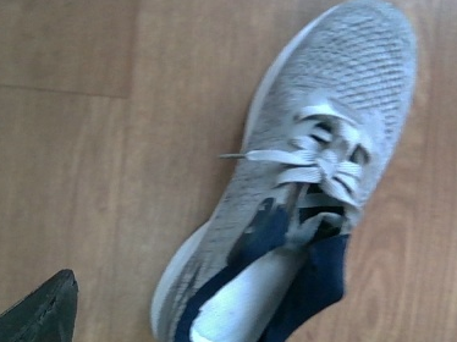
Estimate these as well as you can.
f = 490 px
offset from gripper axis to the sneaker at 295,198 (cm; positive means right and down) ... 2.0, 6.2
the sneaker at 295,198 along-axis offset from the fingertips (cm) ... 13.2
